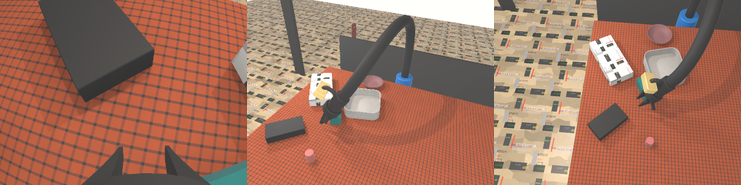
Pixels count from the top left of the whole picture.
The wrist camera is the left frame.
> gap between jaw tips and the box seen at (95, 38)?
Around 104 mm
